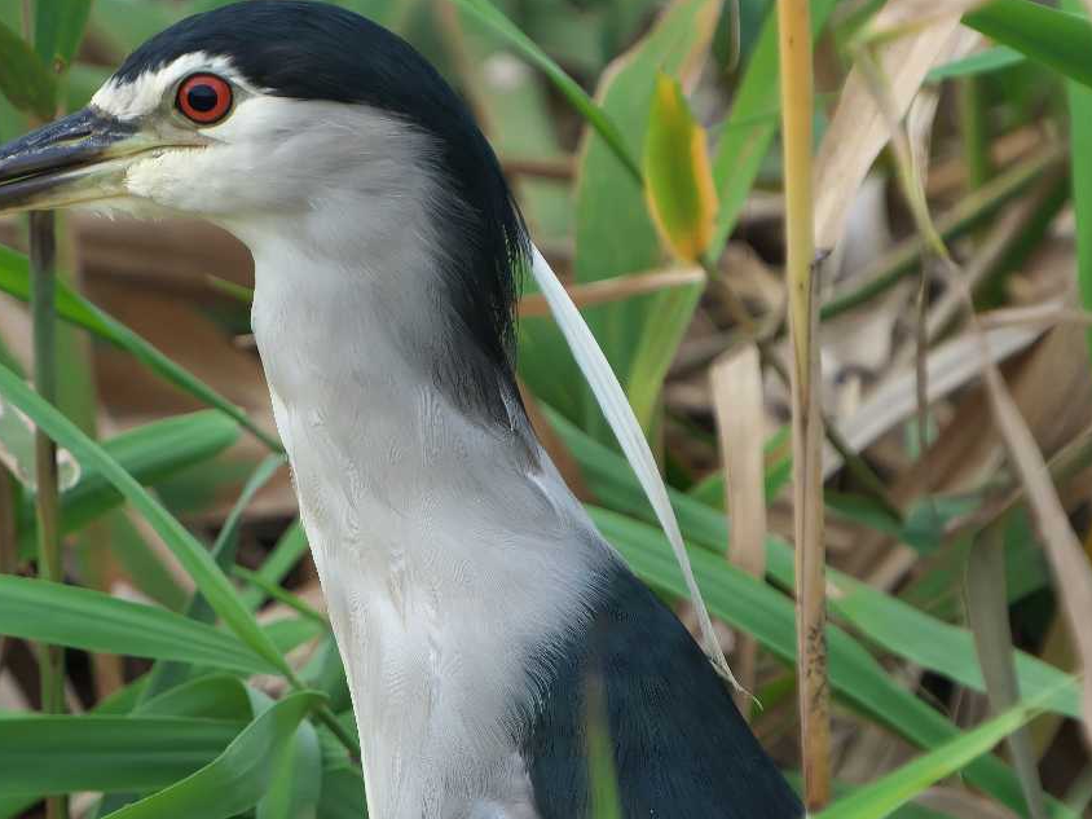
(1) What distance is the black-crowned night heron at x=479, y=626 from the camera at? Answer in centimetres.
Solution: 112.9 centimetres
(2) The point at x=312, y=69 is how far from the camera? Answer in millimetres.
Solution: 1130 millimetres
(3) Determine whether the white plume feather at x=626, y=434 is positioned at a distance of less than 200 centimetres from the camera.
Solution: yes
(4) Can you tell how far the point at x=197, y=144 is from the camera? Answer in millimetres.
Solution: 1148 millimetres
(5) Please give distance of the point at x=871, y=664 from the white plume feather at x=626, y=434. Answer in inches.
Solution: 10.4 inches
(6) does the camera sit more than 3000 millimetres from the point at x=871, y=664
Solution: no
